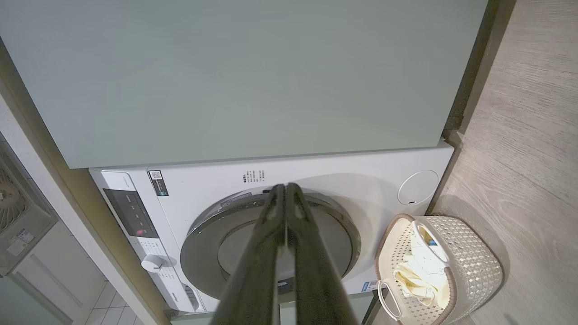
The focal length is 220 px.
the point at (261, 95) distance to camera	39.2 centimeters
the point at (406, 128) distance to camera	46.7 centimeters
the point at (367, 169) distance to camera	51.1 centimeters
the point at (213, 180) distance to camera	46.7 centimeters
